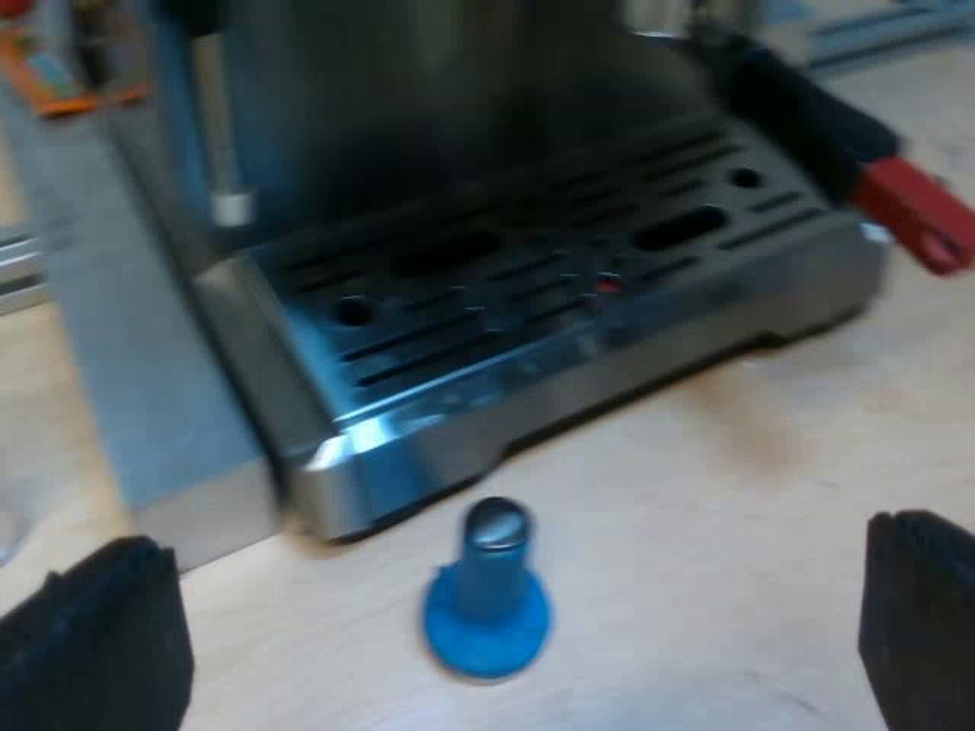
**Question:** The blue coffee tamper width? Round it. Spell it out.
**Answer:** Four centimetres

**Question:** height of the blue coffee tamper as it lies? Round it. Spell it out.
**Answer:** Seven centimetres

